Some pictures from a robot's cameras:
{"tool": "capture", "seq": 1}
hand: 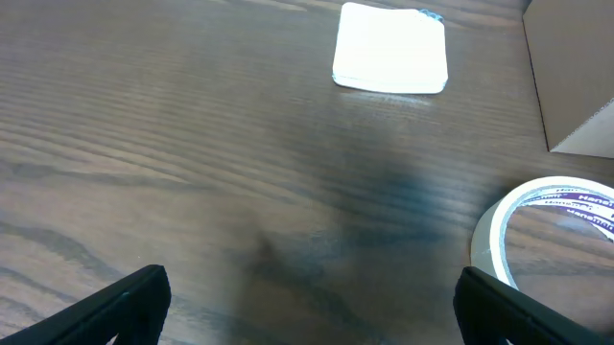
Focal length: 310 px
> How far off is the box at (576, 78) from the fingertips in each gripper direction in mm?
155 mm right, 43 mm up, 115 mm forward.
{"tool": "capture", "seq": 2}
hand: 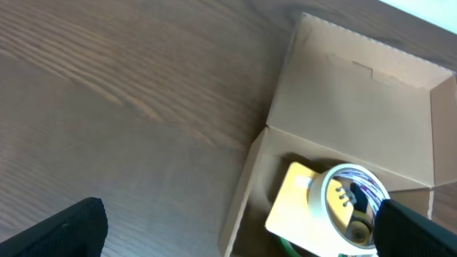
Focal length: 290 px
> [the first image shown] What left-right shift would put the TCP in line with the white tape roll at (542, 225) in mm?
134 mm right.
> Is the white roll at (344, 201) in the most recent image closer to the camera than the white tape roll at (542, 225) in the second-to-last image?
No.
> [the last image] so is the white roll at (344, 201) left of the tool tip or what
No.
